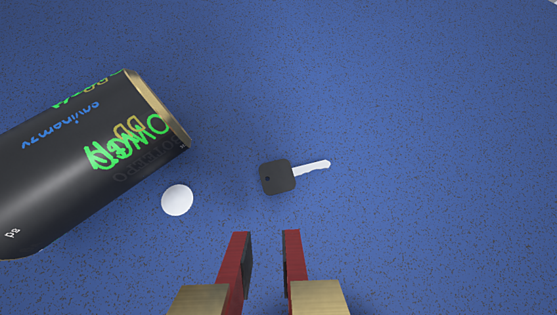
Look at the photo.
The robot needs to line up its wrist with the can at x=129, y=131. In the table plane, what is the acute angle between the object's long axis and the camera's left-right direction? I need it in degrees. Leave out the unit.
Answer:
41
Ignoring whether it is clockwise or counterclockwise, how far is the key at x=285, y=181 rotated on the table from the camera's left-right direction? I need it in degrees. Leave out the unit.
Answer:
15
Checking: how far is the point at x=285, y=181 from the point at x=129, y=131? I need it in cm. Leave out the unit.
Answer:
11
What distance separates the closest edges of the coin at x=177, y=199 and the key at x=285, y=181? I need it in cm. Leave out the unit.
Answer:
6
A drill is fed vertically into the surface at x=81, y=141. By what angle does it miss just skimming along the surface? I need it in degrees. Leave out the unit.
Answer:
66
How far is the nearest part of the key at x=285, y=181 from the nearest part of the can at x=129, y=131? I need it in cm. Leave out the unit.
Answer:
6
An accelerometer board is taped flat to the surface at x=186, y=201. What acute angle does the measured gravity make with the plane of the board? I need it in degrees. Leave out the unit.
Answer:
90
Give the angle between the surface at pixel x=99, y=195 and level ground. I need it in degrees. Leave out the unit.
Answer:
81
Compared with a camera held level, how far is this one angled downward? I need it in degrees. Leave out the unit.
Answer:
72
